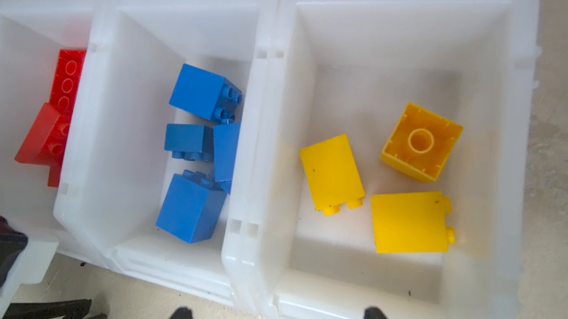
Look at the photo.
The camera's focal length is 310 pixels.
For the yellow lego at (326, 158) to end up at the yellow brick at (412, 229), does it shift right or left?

right

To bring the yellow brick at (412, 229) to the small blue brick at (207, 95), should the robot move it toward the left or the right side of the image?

left

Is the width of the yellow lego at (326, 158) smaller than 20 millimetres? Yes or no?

no

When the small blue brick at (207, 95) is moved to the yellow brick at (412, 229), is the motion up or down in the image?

down

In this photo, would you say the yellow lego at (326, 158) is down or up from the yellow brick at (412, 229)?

up

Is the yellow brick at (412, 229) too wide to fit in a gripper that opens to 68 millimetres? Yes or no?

no

